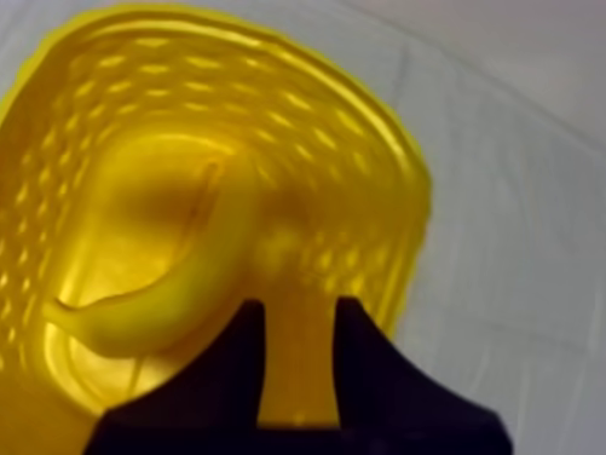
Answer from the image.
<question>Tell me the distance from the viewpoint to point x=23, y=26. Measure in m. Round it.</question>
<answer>0.25</answer>
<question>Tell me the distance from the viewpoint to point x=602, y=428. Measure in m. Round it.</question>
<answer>0.33</answer>
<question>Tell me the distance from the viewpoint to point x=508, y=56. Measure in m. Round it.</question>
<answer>0.33</answer>
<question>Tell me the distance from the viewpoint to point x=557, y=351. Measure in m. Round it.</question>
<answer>0.33</answer>
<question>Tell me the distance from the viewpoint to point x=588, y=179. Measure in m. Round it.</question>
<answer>0.37</answer>
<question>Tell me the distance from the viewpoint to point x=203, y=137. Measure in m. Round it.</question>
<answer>0.24</answer>
